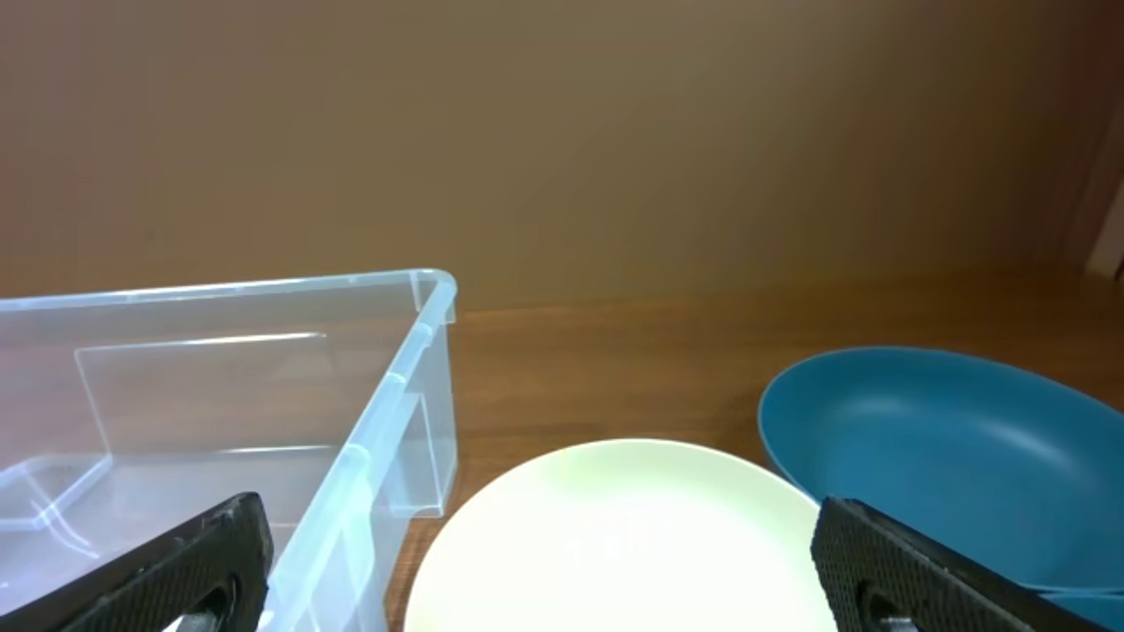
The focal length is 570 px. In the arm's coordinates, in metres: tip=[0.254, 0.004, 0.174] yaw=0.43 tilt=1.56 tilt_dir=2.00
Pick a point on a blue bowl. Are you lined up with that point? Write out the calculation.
Blue bowl: pixel (938, 436)
Spot straight below the gripper: below the image
Error right in the image: about 0.242 m
Error up in the image: about 0.239 m
Image right, in the arm's axes = (cos(yaw), sin(yaw)) = (cos(0.43), sin(0.43)) = (0.909, 0.417)
Image up, in the arm's axes = (-sin(yaw), cos(yaw)) = (-0.417, 0.909)
Move = error right * image right + error up * image up = 0.242 * (0.909, 0.417) + 0.239 * (-0.417, 0.909) = (0.120, 0.318) m
Target = tip + move = (0.254, 0.004) + (0.120, 0.318) = (0.374, 0.322) m
Length of the move = sqrt(0.120^2 + 0.318^2) = 0.340 m
Lined up (within 0.02 m)? 0.340 >= 0.02, so no
